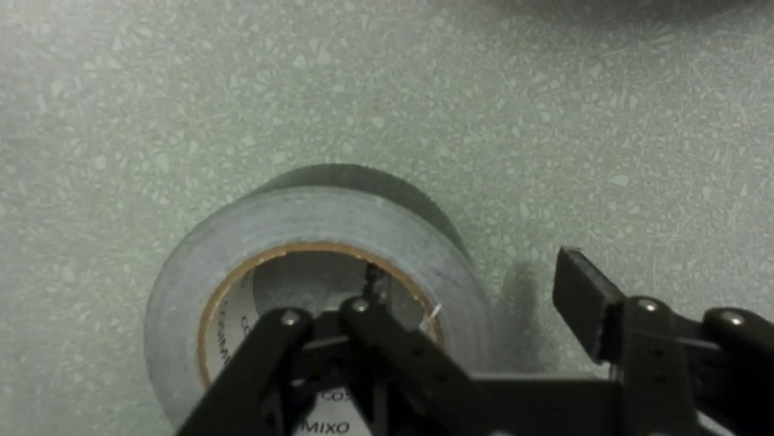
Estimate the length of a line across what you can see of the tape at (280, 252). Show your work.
Real size: about 10.6 cm
Opposite edges: (146, 314), (467, 256)
Size in the image = sqrt((467 - 146)^2 + (314 - 256)^2) = 326 px
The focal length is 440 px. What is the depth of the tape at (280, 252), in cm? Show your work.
Depth = focal length * real size / size in the image = 440 * 10.6 / 326 = 14.3 cm
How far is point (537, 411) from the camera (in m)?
0.087
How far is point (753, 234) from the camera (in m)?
0.187
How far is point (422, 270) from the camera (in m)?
0.139
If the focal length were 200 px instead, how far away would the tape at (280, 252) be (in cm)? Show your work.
Depth = focal length * real size / size in the image = 200 * 10.6 / 326 = 6.5 cm
